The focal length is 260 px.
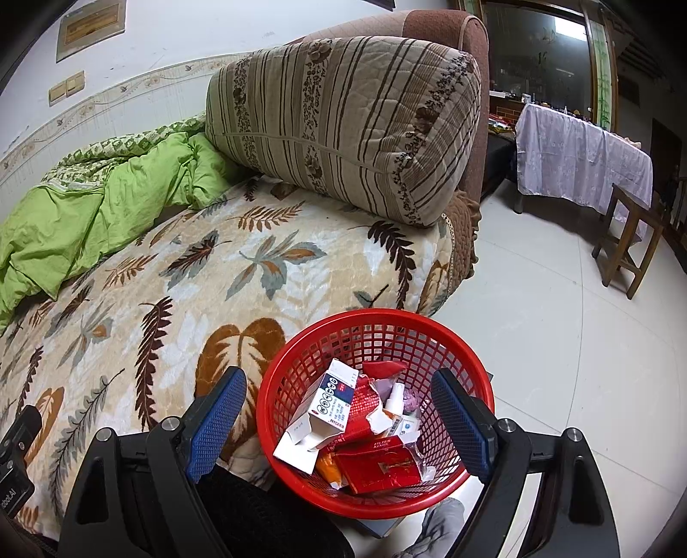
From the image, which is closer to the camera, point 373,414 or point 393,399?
point 373,414

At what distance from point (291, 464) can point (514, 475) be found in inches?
6.66

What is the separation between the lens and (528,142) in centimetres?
106.3

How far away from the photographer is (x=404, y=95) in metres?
0.291

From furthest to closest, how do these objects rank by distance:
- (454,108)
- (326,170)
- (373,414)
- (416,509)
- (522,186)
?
(522,186) > (326,170) > (454,108) > (373,414) > (416,509)

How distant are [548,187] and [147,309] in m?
1.947

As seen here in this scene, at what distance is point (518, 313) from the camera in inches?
31.84

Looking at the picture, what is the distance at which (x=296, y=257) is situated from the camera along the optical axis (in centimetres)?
39.0

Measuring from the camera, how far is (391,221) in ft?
1.491

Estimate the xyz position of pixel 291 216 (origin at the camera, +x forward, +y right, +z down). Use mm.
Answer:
(519, -97, -163)

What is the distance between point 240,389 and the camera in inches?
4.02

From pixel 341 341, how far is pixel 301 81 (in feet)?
1.622

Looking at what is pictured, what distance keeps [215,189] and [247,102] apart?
0.265 meters

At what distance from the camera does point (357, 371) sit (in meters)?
0.295

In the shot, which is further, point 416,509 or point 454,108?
point 454,108

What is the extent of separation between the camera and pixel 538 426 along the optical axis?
496 mm

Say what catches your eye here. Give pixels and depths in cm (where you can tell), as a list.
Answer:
- cloth-covered table (579,158)
- wooden stool (627,240)
- big striped cushion (343,125): 38.2 cm
- tiled floor (536,322): 76.1 cm

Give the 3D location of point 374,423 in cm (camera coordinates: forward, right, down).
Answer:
(22.0, 3.3, 11.6)
